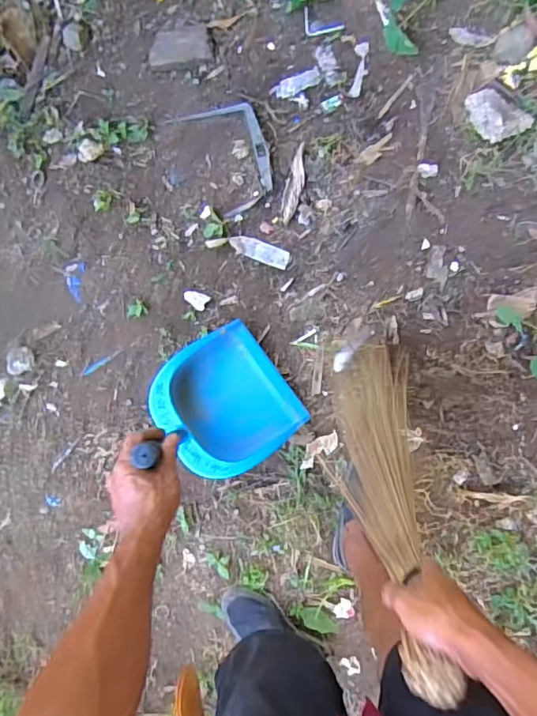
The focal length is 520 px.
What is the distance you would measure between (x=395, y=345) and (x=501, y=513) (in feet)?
1.436

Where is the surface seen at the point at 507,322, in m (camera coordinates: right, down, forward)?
(0.522, -0.078, 1.133)

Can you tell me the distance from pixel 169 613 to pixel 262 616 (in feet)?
0.747

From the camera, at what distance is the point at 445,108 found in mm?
1129

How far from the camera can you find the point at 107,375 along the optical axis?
3.975 ft

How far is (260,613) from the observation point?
114.7 centimetres

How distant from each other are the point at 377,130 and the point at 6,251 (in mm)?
890

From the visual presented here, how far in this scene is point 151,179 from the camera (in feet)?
4.083

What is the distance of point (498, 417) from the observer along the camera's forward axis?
1.155 m

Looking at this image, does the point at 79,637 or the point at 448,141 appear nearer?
the point at 79,637

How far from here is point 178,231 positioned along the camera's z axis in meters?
1.230

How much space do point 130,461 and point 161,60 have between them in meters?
1.016

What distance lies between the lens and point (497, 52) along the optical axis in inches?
42.95

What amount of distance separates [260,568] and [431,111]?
1.091m

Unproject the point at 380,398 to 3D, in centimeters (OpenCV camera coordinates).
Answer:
(20.1, 7.3, 93.1)

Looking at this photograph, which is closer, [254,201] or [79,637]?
[79,637]

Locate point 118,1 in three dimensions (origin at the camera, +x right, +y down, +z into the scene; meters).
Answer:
(-0.347, -0.826, 1.204)

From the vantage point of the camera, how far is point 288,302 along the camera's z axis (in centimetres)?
121.4

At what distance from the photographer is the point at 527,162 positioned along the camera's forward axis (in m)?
1.104

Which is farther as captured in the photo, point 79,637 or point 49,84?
point 49,84

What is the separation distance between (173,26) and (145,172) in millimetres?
329
